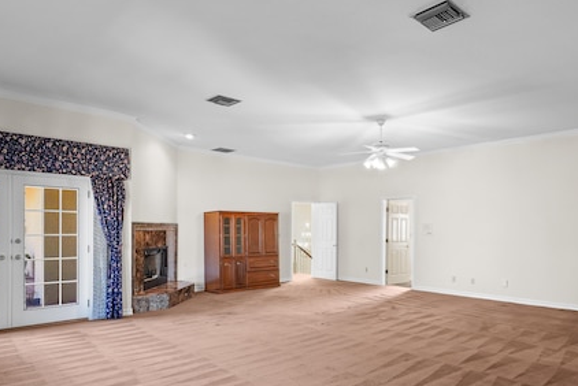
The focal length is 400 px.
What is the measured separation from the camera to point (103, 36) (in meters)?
3.85

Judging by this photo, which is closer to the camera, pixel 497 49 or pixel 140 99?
pixel 497 49

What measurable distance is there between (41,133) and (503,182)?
7254 mm

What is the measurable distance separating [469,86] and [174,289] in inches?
219

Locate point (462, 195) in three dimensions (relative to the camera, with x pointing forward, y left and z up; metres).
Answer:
(7.62, -3.43, -0.05)

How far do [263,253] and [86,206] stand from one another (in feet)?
12.4

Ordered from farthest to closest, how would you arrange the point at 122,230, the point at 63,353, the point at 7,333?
the point at 122,230, the point at 7,333, the point at 63,353

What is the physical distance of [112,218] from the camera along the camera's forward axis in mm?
6094

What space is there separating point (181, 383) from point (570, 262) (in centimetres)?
615

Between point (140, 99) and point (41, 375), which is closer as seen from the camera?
point (41, 375)

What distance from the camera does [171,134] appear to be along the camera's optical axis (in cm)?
751

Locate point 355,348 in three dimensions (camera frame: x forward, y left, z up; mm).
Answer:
(4251, -742, -1725)

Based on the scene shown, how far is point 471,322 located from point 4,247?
622cm

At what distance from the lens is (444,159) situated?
800 cm

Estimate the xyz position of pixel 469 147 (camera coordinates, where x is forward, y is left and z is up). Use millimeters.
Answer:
(7589, -3520, 881)

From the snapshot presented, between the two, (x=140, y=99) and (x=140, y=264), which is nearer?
(x=140, y=99)

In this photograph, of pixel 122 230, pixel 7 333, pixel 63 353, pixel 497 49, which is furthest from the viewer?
pixel 122 230

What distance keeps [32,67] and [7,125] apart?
1248mm

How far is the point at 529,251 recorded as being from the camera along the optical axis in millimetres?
6566

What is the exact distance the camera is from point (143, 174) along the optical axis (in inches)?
269

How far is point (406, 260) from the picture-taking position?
975 cm

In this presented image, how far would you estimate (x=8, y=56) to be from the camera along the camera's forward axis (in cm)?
441

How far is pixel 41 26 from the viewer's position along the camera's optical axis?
375cm
